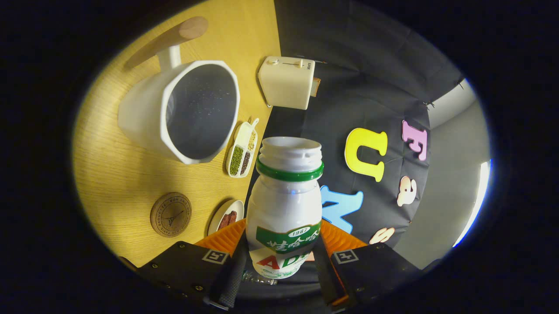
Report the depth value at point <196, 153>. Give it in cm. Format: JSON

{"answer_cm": 9.4}

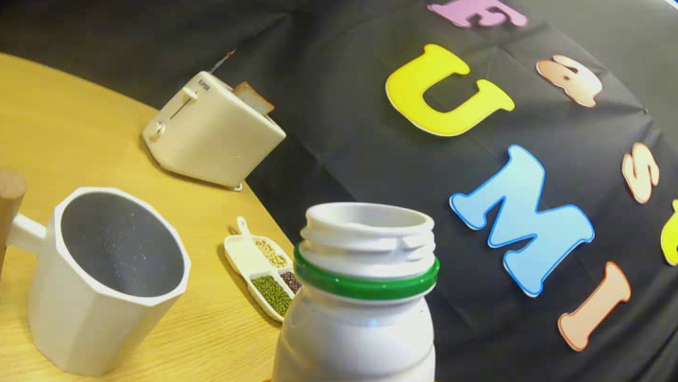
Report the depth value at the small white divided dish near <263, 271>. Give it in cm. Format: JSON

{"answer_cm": 39.6}

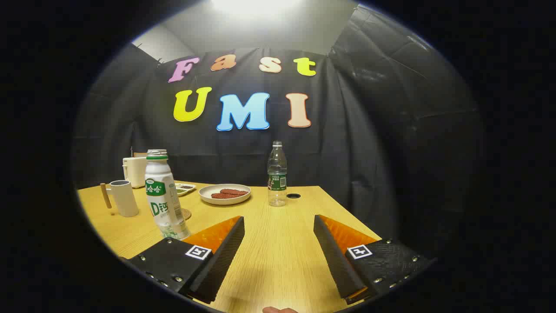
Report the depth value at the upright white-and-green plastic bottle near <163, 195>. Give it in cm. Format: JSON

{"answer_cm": 15.1}

